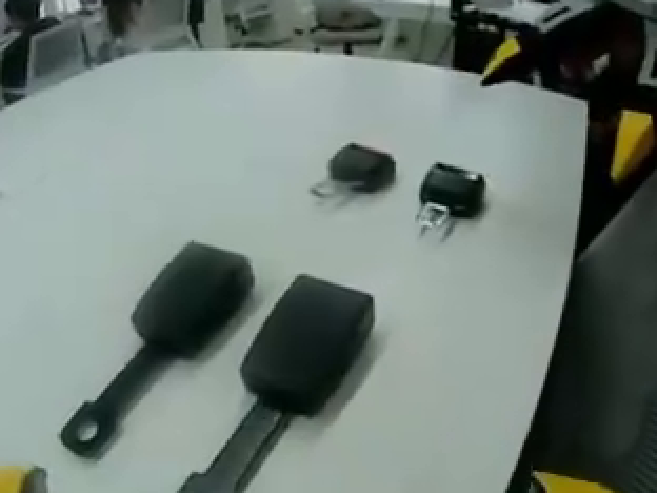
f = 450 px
Comparing how far the spot at pixel (34, 350) and the spot at pixel (144, 104) are from the camera, the farther is the spot at pixel (144, 104).
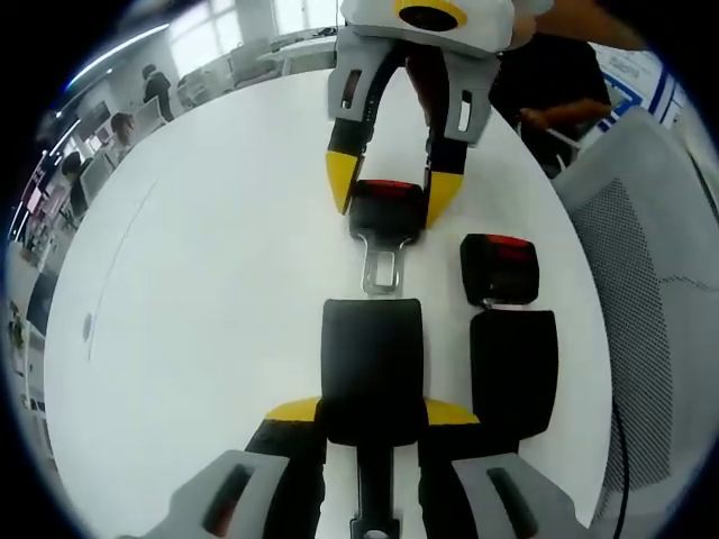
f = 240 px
Comparing how far the spot at pixel (316, 213) and the spot at pixel (519, 172) are from the camera, the farther is the spot at pixel (519, 172).
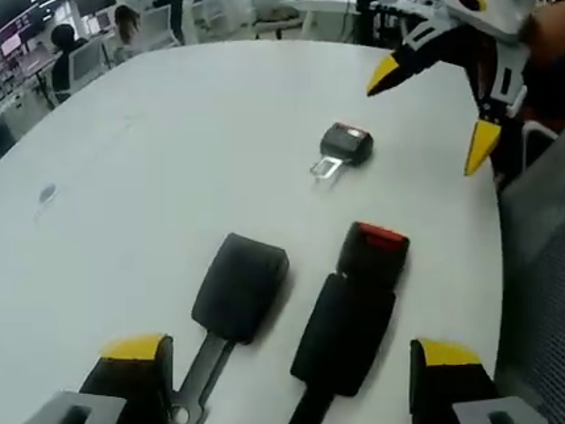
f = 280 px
Comparing how far the spot at pixel (261, 26) and the spot at pixel (366, 415) are from the camera, the farther is the spot at pixel (261, 26).
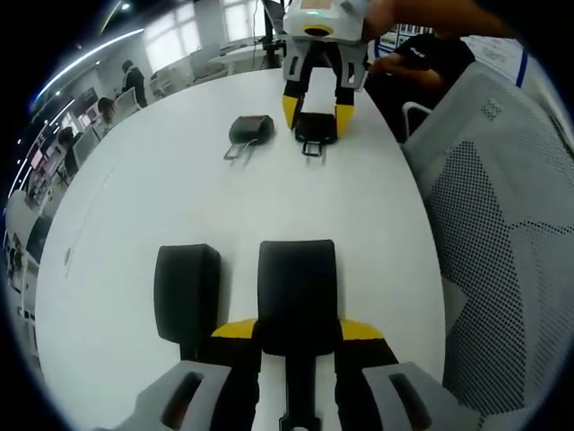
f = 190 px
Comparing how far the spot at pixel (225, 164) and the spot at pixel (274, 78) are from the camera, the farther is the spot at pixel (274, 78).
